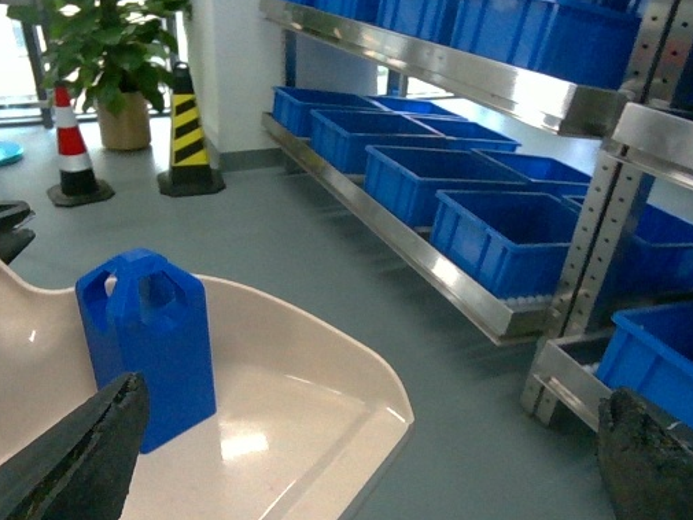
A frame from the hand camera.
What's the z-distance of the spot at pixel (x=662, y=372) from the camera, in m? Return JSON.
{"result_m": 1.06}
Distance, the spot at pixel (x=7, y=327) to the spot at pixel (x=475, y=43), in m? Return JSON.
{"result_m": 1.36}
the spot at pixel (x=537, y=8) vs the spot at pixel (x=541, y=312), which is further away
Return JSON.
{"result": "spot at pixel (x=541, y=312)"}
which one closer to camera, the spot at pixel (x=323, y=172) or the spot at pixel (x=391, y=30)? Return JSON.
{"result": "spot at pixel (x=391, y=30)"}
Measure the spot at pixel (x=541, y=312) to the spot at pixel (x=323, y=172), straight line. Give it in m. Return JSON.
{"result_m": 1.18}
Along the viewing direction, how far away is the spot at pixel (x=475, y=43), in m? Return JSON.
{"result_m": 1.39}
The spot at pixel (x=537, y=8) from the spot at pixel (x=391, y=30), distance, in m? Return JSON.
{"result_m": 0.56}
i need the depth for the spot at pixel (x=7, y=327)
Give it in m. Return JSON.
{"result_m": 0.27}
